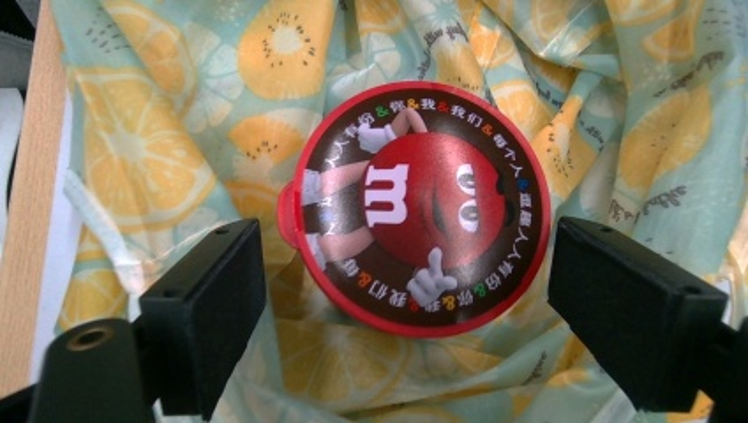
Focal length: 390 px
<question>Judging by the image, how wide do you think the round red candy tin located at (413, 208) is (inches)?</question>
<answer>approximately 2.4 inches</answer>
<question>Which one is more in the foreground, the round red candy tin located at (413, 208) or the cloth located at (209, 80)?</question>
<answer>the round red candy tin</answer>
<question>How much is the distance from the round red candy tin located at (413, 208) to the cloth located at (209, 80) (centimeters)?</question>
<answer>approximately 11.5 centimeters</answer>
